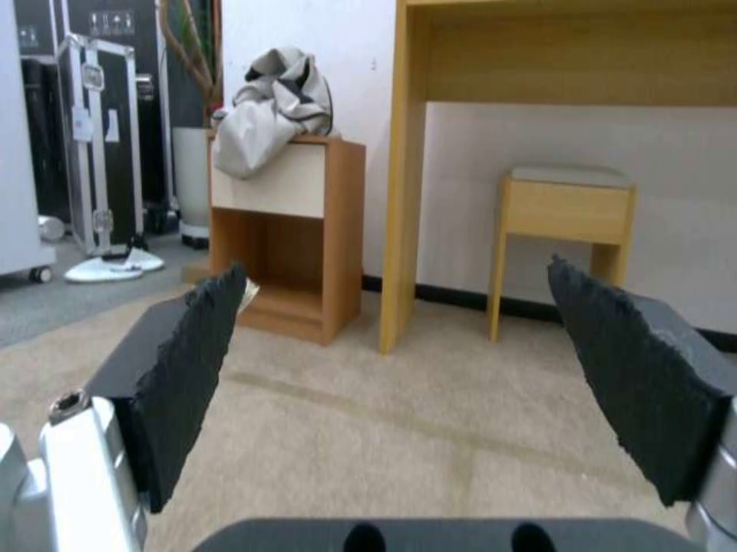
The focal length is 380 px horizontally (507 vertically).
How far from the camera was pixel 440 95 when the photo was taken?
1244 millimetres

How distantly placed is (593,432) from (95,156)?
1953 mm

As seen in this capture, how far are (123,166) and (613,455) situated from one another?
196.3 cm

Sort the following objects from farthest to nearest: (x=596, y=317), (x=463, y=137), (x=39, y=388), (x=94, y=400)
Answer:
(x=463, y=137) → (x=39, y=388) → (x=596, y=317) → (x=94, y=400)

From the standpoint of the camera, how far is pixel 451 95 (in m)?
1.24

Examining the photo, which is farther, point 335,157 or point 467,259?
point 467,259

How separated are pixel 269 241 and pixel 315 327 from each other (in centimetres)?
45.7

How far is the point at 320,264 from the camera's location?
53.18 inches

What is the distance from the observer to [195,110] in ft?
6.99

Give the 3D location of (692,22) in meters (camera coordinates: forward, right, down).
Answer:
(1.014, 0.874, -0.517)

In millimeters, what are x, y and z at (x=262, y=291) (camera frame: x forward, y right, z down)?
(1213, -350, 38)

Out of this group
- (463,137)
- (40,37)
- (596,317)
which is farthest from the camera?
(40,37)

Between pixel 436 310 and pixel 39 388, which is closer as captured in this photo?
pixel 39 388

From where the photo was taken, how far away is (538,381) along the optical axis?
93.4 cm

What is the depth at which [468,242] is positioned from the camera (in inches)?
54.17

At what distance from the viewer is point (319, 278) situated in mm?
1362

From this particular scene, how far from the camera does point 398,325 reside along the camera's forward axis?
1.11 metres

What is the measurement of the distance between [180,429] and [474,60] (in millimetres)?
1287

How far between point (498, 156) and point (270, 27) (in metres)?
0.99

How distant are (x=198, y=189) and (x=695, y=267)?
2.05m

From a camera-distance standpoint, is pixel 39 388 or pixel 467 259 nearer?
pixel 39 388

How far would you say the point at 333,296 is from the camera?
1063 millimetres

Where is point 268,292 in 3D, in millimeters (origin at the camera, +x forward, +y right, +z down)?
(1201, -327, 39)
